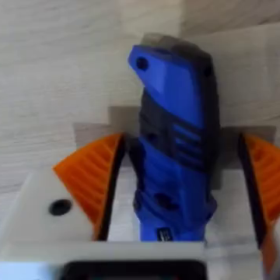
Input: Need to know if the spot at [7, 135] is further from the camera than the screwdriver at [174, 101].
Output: yes
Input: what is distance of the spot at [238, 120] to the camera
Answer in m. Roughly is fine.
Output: ~0.19 metres
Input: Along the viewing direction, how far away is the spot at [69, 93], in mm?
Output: ~191 millimetres
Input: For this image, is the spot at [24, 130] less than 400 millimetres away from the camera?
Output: yes
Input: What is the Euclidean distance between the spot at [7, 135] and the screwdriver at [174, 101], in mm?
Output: ~127 millimetres
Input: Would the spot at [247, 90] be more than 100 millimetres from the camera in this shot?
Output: yes
